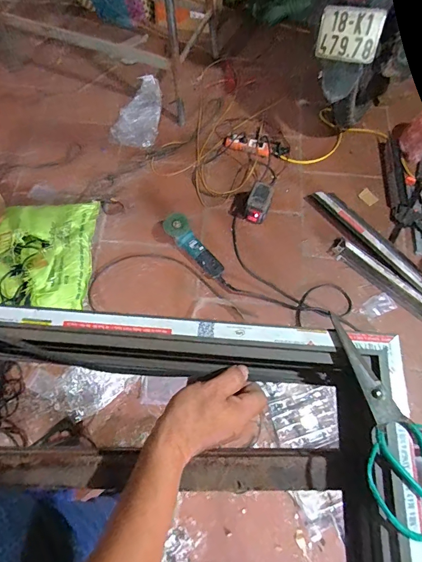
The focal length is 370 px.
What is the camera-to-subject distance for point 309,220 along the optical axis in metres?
1.475

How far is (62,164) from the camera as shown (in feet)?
5.029

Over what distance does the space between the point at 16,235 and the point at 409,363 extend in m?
1.442

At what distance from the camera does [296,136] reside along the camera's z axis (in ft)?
5.369

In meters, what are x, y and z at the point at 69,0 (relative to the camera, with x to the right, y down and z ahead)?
(-0.722, -1.431, 1.811)

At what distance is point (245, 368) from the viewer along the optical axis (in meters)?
0.432

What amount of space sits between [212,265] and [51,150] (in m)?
0.874

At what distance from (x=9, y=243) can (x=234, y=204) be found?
0.865 m

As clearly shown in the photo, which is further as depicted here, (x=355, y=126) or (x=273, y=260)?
(x=355, y=126)

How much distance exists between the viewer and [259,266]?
143.0 centimetres

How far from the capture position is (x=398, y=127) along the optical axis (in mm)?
1650

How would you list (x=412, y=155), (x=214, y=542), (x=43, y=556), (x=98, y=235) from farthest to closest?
(x=412, y=155)
(x=98, y=235)
(x=214, y=542)
(x=43, y=556)

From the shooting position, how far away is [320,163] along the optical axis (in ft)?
5.245

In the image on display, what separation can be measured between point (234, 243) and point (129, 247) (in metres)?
0.414

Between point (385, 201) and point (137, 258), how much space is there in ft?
3.361

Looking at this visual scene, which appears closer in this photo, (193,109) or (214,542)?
(214,542)

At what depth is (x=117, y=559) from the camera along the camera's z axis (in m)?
0.294

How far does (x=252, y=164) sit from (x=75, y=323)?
4.298ft

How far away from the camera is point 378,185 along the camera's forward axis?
1.533m

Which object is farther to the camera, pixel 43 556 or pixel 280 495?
pixel 280 495

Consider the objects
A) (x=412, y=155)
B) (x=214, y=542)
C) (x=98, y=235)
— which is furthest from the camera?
(x=412, y=155)

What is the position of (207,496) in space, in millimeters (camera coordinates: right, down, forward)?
(-10, 649, 1123)

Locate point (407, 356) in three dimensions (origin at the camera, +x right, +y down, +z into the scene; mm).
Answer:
(668, 256, 1274)
